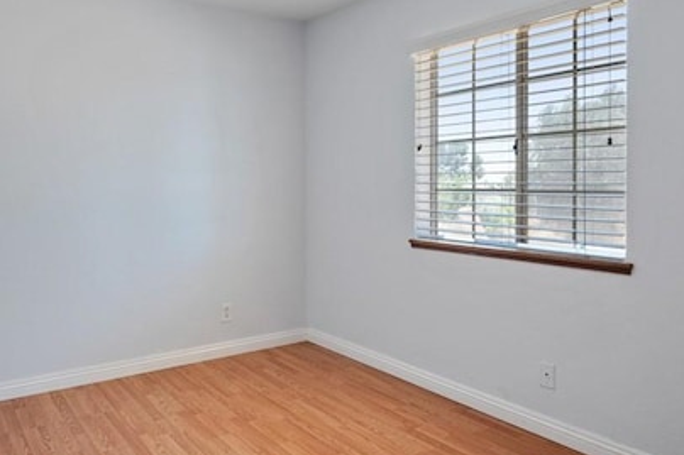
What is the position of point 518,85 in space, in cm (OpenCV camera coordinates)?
(92, -76, 299)

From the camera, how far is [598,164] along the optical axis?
2.69m

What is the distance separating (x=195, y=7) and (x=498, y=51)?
208cm

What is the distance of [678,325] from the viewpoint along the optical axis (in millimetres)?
2478

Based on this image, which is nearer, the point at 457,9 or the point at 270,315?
the point at 457,9

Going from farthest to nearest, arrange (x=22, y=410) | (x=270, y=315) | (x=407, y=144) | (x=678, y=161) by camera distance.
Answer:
(x=270, y=315) > (x=407, y=144) > (x=22, y=410) > (x=678, y=161)

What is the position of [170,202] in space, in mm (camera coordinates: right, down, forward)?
(-1203, -178, 3670)

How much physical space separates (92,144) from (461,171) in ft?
7.55

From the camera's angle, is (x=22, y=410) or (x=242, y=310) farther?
(x=242, y=310)

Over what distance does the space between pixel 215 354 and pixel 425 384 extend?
4.87 feet

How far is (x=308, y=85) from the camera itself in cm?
432

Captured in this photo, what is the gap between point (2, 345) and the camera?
3031 mm

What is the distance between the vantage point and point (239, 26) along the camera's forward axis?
3.94m

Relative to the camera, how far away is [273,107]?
165 inches

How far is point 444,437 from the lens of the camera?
2881 millimetres

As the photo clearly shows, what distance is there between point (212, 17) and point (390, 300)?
2366 millimetres

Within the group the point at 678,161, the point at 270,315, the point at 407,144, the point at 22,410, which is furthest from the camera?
the point at 270,315

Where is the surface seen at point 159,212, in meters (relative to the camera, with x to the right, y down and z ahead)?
(-1.26, -0.11, 3.62)

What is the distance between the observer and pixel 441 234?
3479 millimetres

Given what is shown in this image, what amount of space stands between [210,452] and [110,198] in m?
1.73

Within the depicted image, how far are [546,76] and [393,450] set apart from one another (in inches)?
78.1

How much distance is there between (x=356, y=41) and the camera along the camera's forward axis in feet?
12.7

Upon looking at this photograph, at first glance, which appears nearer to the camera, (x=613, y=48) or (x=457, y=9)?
(x=613, y=48)
